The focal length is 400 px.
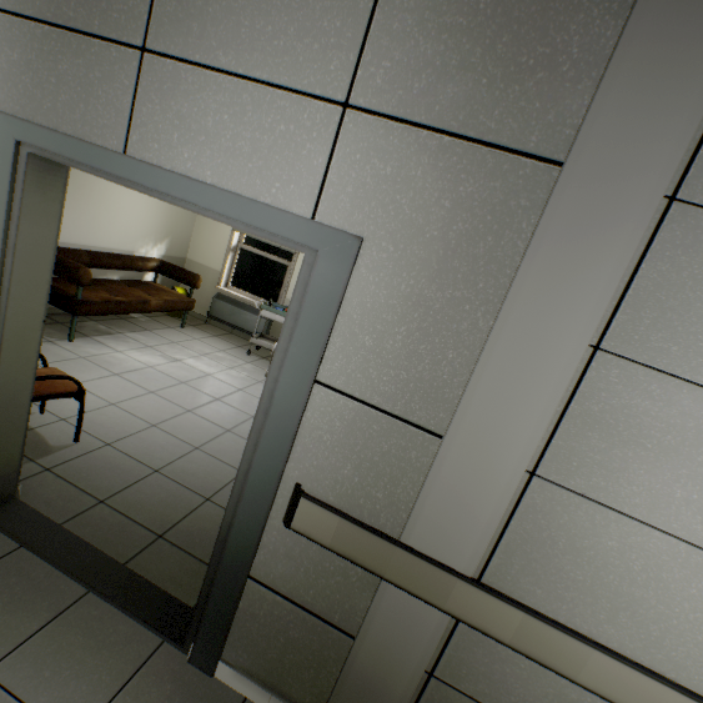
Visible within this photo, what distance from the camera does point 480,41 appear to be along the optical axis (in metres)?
1.29

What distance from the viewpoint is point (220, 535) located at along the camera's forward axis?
72.8 inches

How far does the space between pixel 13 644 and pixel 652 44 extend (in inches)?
131

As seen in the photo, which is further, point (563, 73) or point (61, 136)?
point (61, 136)

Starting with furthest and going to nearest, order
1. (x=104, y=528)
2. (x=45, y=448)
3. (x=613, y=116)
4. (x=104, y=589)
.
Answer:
(x=45, y=448)
(x=104, y=528)
(x=104, y=589)
(x=613, y=116)

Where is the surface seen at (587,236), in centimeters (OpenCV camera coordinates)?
(74, -36, 125)

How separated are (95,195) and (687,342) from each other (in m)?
6.46

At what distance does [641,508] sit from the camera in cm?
133

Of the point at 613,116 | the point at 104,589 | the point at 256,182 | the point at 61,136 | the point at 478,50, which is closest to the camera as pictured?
the point at 613,116

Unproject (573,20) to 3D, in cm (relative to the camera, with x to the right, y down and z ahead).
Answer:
(67, -100, 121)

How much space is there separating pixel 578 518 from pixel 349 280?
118 centimetres

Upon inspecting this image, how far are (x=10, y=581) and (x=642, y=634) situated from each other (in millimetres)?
2857

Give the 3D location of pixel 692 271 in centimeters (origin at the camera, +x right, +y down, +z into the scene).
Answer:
(103, -24, 121)

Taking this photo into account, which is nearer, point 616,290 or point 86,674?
point 616,290

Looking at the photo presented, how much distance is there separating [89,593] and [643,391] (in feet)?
9.02

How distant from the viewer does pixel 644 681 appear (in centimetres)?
136

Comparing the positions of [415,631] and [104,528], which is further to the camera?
[104,528]

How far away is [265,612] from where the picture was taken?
6.07 ft

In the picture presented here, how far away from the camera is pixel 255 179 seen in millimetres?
1574

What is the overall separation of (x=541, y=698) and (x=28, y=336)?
2948mm

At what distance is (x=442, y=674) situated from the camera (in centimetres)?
163

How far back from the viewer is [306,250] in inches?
60.7

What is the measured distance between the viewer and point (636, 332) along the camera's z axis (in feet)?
4.16
